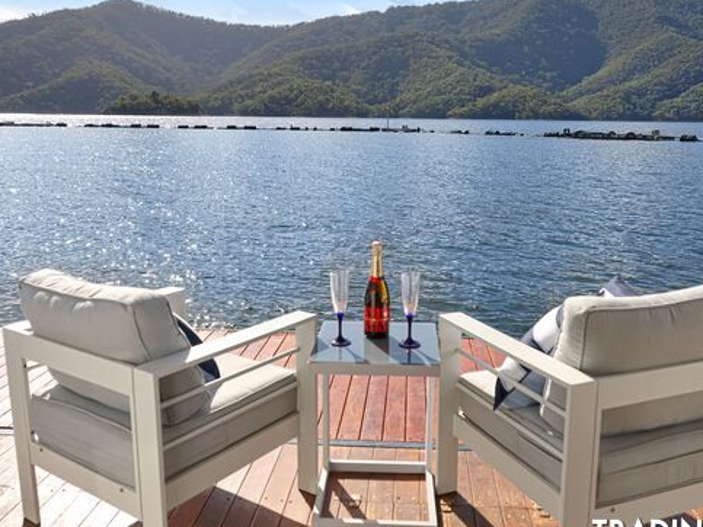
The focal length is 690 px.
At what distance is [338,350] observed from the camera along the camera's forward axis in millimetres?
2223

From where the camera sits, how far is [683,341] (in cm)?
170

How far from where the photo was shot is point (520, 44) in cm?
7022

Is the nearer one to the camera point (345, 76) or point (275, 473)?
point (275, 473)

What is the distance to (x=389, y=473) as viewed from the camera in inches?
95.7

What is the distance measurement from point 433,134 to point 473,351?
5564 cm

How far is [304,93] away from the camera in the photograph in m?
64.6

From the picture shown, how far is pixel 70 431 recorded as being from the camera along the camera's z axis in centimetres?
192

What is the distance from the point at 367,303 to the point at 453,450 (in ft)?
1.84

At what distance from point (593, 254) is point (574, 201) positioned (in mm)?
7491

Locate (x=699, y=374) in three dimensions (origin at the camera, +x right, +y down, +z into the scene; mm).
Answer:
(883, 282, 1736)

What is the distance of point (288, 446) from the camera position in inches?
103

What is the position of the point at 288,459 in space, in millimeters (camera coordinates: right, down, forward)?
(-227, 711, 2517)

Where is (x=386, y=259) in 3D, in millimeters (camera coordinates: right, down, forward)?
(541, -57, 10640)

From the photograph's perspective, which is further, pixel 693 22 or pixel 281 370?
pixel 693 22

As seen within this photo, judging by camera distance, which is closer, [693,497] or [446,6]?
[693,497]

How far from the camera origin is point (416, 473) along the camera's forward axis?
2.41 meters

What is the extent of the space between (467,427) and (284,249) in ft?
31.5

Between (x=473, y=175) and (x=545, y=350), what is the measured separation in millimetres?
24581

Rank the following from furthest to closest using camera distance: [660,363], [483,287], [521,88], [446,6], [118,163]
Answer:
[446,6], [521,88], [118,163], [483,287], [660,363]

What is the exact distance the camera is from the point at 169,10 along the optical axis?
237 feet

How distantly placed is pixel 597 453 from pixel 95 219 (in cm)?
1502

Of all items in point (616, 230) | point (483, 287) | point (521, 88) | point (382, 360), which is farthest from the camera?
point (521, 88)
